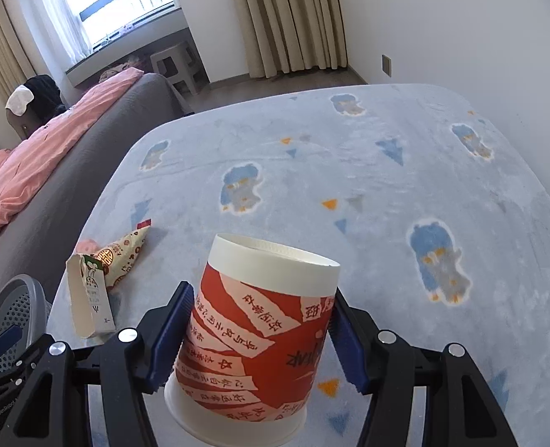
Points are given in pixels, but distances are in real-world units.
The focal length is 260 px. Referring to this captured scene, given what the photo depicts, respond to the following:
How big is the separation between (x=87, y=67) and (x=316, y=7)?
6.882 ft

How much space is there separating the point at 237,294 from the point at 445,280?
0.626 feet

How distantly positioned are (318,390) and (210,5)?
202.0cm

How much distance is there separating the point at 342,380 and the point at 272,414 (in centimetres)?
10.1

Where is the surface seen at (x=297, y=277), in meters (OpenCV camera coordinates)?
(0.007, 0.017, 0.081)

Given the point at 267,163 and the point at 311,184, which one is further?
the point at 267,163

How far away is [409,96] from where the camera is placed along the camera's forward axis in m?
0.376

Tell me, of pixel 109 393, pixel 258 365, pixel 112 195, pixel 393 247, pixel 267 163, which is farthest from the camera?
pixel 112 195

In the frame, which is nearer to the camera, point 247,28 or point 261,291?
point 261,291

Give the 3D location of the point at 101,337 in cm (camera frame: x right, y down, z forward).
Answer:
(-17.8, 11.9, 20.1)

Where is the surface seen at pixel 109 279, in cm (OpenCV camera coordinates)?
(-18.2, 6.3, 23.6)

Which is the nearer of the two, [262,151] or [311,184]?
[311,184]

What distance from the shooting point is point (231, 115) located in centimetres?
43.2

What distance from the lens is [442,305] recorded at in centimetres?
16.9

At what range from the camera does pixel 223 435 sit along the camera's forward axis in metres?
0.071

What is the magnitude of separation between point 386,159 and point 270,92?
143.7 centimetres

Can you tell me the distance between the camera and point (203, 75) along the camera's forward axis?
1.859 meters

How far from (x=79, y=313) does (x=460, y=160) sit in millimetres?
465

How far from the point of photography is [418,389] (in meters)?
0.134

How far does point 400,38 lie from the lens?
698 mm

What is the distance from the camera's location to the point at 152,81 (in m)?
0.859

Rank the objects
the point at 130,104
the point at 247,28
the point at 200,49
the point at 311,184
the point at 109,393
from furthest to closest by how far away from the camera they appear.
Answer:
1. the point at 200,49
2. the point at 247,28
3. the point at 130,104
4. the point at 311,184
5. the point at 109,393

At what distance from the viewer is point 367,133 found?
32.3 centimetres
